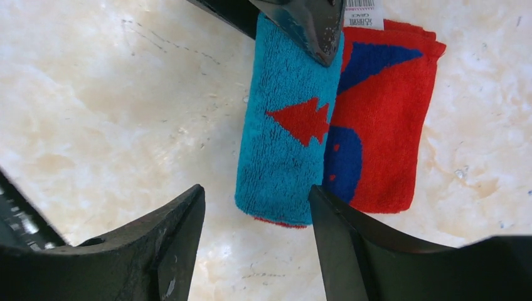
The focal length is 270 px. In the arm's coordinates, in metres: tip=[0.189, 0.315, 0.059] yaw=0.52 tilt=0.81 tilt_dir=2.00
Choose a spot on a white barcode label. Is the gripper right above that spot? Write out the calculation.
White barcode label: pixel (362, 20)
Spot straight below the gripper: (258, 188)
Gap right in the picture ≈ 0.075 m
Gap up in the picture ≈ 0.110 m
Picture right, in the arm's axes = (cos(yaw), sin(yaw)) = (cos(0.52), sin(0.52)) = (0.868, 0.497)
Picture up, in the arm's axes = (-sin(yaw), cos(yaw)) = (-0.497, 0.868)
Move = gap right × picture right + gap up × picture up = 0.075 × (0.868, 0.497) + 0.110 × (-0.497, 0.868) = (0.010, 0.133) m
New position = tip + move = (0.189, 0.315) + (0.010, 0.133) = (0.199, 0.448) m
Distance to move = √(0.010² + 0.133²) = 0.133 m
Lined up (within 0.02 m)? 0.133 ≥ 0.02, so no
